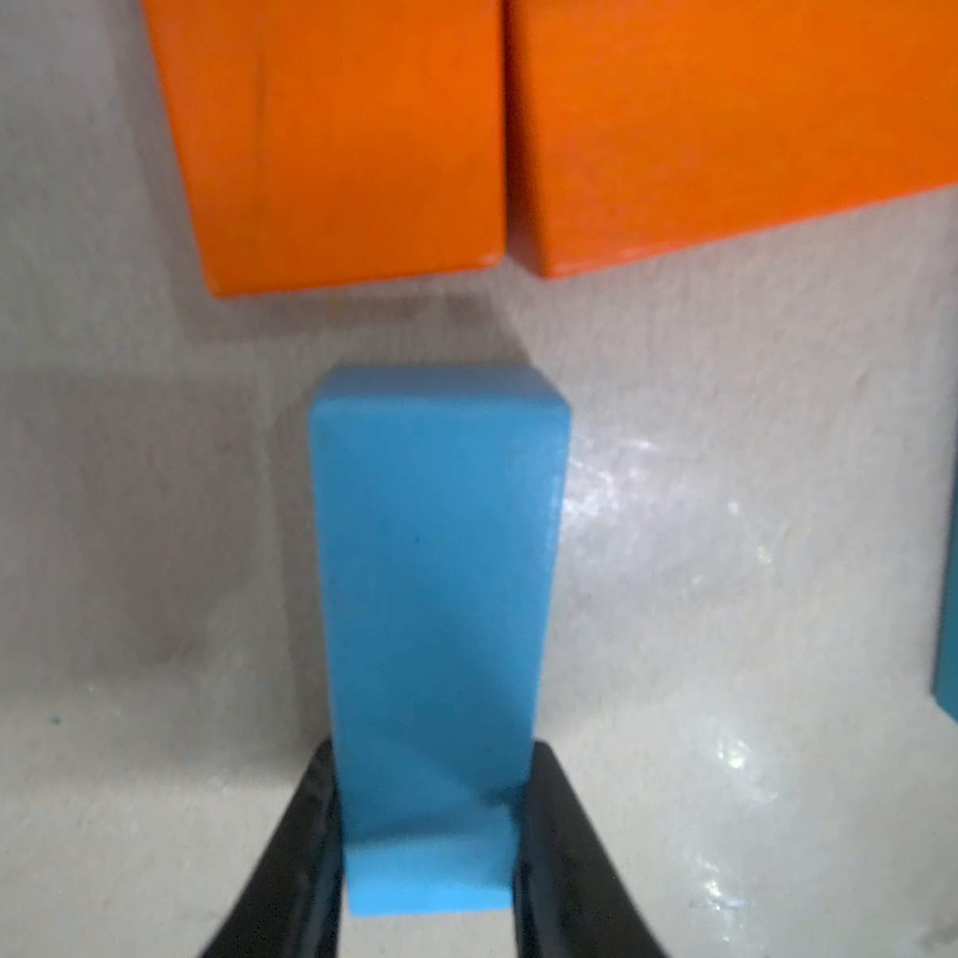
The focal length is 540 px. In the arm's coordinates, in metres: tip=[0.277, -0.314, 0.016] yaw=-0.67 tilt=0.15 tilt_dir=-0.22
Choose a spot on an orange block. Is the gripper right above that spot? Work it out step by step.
Orange block: pixel (334, 104)
Spot straight below the gripper: (450, 771)
Offset right in the picture ≈ -0.011 m
Offset up in the picture ≈ 0.093 m
Picture right, in the arm's axes = (cos(yaw), sin(yaw)) = (cos(-0.67), sin(-0.67)) = (0.784, -0.621)
Picture up, in the arm's axes = (-sin(yaw), cos(yaw)) = (0.621, 0.784)
Move = offset right × picture right + offset up × picture up = -0.011 × (0.784, -0.621) + 0.093 × (0.621, 0.784) = (0.049, 0.080) m
New position = tip + move = (0.277, -0.314) + (0.049, 0.080) = (0.326, -0.234) m
Length of the move = √(0.049² + 0.080²) = 0.094 m
Lined up (within 0.02 m)? 0.094 ≥ 0.02, so no
